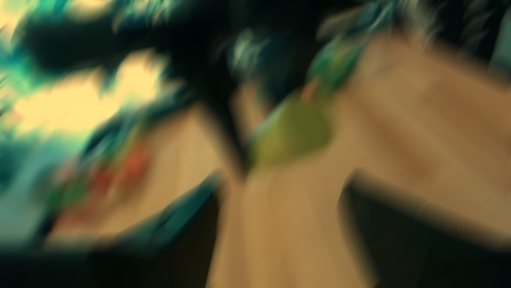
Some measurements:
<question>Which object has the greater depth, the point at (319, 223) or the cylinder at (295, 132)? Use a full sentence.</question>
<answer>Comparing how far the point at (319, 223) and the cylinder at (295, 132) are from the camera, the farther is the point at (319, 223).</answer>
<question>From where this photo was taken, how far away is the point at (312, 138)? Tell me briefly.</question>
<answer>The camera depth at the point at (312, 138) is 12.0 cm.</answer>
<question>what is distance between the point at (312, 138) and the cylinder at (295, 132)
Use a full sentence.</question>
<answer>Measured point to point, the point at (312, 138) and the cylinder at (295, 132) are 0.9 cm apart.</answer>
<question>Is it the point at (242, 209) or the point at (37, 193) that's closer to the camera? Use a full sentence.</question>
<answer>Of the point at (242, 209) and the point at (37, 193), the camera is closer to the point at (242, 209).</answer>
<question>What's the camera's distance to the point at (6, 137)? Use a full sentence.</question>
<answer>Looking through the camera, the point at (6, 137) is about 328.7 cm away.</answer>
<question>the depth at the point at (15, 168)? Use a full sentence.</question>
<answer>Looking through the camera, the point at (15, 168) is about 297.3 cm away.</answer>
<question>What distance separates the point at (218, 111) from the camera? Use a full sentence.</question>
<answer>In camera coordinates, the point at (218, 111) has a depth of 13.5 cm.</answer>
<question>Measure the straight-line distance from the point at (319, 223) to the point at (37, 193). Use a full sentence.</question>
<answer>Measured point to point, the point at (319, 223) and the point at (37, 193) are 44.8 cm apart.</answer>
